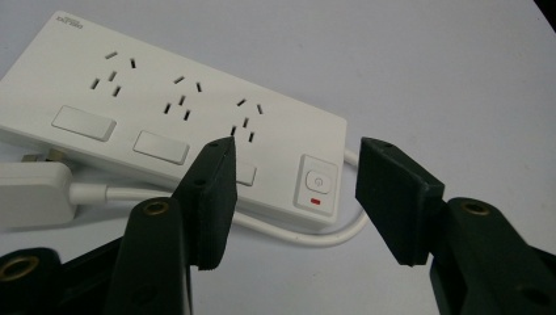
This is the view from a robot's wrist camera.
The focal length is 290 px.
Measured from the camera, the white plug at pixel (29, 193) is 5 inches away.
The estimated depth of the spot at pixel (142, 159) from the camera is 7 inches.
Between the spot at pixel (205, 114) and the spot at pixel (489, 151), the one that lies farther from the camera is the spot at pixel (489, 151).
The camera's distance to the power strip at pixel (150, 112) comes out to 7 inches.
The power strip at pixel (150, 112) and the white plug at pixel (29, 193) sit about 3 inches from each other.
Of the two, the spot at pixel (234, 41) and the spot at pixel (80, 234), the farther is the spot at pixel (234, 41).
